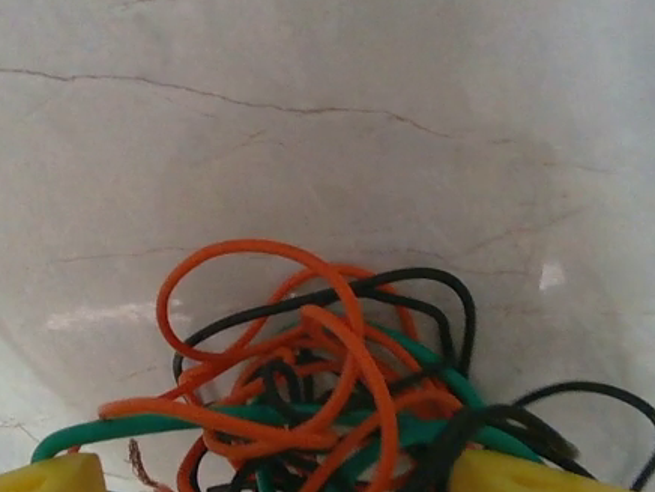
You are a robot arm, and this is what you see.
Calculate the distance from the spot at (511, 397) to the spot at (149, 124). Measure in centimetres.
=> It's about 8.3 centimetres.
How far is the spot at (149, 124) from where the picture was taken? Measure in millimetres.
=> About 98 millimetres.
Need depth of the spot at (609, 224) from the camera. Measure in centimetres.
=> 10.0 centimetres from the camera.
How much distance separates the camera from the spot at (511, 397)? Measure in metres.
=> It's roughly 0.115 metres from the lens.
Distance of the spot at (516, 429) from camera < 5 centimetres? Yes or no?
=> no
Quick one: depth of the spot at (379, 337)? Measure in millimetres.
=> I'd say 106 millimetres.
